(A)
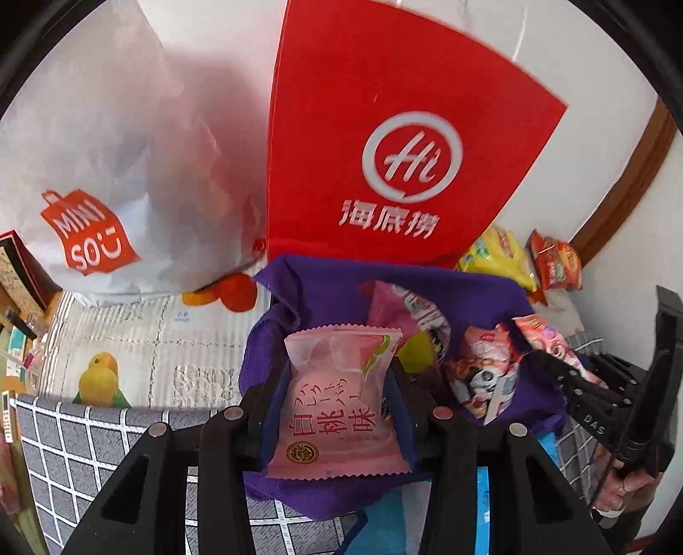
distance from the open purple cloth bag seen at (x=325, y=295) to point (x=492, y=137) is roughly 8.6 inches
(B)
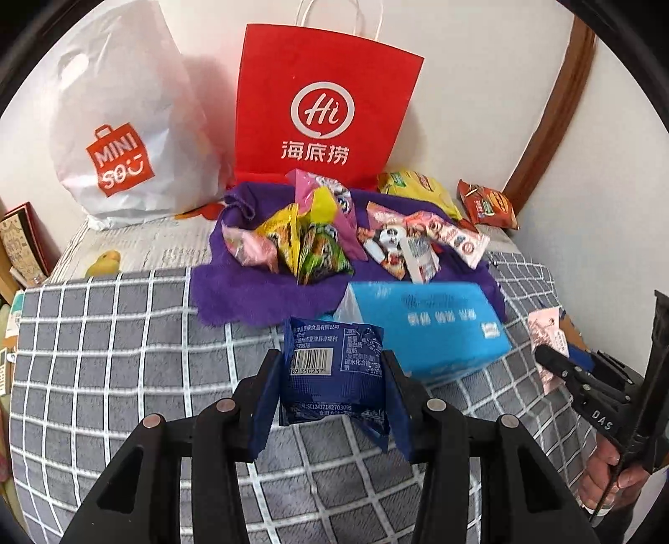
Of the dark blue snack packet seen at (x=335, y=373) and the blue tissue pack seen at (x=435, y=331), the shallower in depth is the dark blue snack packet.
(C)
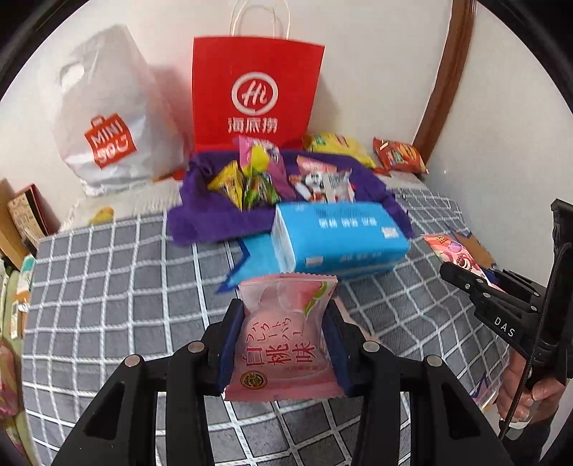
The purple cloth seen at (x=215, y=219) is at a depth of 10.0 inches.
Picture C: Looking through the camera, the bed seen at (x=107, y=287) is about 8.0 inches away.
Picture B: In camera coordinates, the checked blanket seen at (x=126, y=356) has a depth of 6.8 inches.
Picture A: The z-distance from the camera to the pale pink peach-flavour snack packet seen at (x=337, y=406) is 3.9 inches.
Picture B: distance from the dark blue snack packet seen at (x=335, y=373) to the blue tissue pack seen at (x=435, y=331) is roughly 4.8 inches
